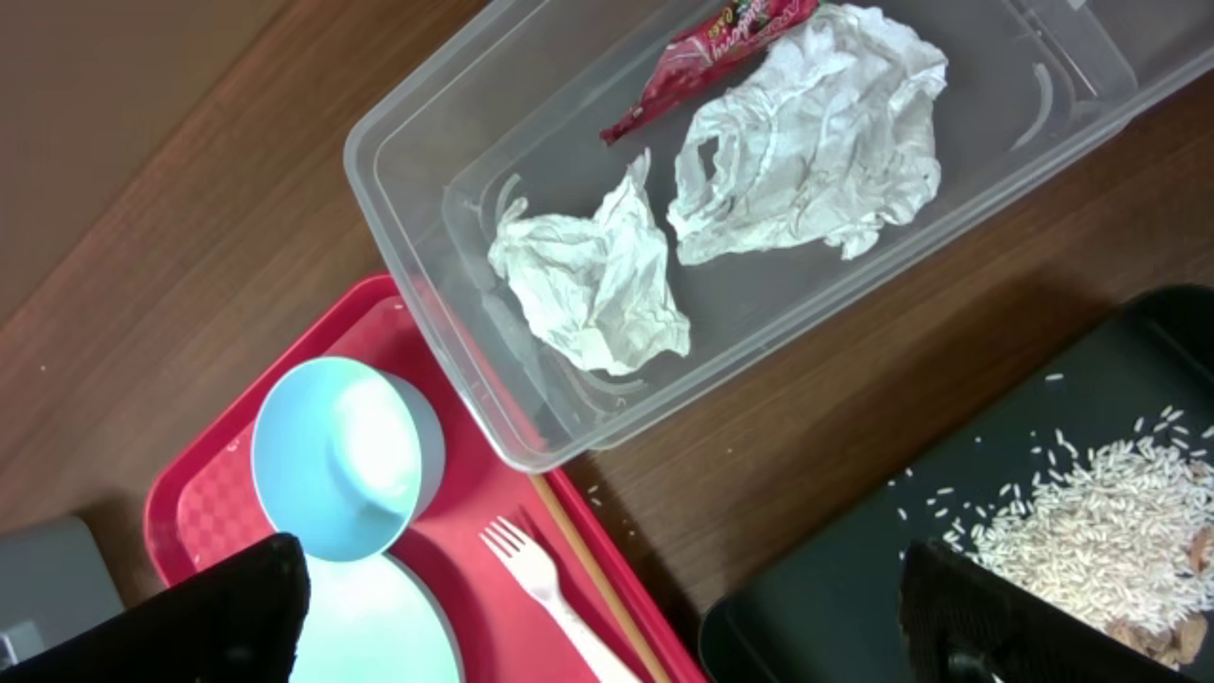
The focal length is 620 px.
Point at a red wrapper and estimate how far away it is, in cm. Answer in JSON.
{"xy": [710, 48], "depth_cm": 31.8}
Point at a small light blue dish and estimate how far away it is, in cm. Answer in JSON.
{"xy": [348, 433], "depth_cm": 39.9}
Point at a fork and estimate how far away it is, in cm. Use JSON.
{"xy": [520, 553], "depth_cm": 35.9}
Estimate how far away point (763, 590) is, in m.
0.32
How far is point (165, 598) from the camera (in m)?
0.07
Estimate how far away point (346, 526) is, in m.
0.38
